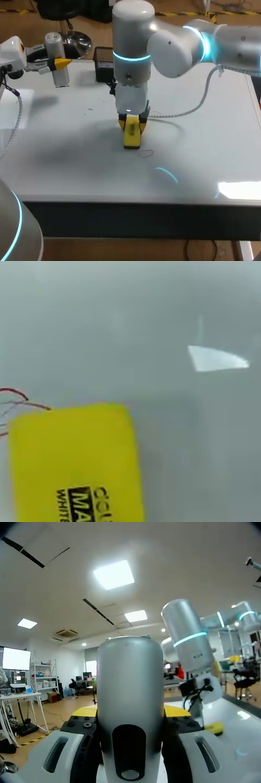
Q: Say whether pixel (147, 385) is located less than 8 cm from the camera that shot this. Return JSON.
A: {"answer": false}
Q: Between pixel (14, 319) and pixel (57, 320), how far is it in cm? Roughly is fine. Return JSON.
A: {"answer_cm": 3}
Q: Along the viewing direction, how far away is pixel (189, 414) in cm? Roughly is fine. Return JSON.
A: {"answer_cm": 14}
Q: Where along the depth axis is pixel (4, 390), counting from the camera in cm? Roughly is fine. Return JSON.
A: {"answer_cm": 13}
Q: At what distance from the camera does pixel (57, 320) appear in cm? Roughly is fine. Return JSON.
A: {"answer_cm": 16}
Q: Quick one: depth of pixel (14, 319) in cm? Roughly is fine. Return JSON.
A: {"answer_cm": 15}
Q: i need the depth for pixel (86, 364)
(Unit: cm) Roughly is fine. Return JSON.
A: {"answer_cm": 15}
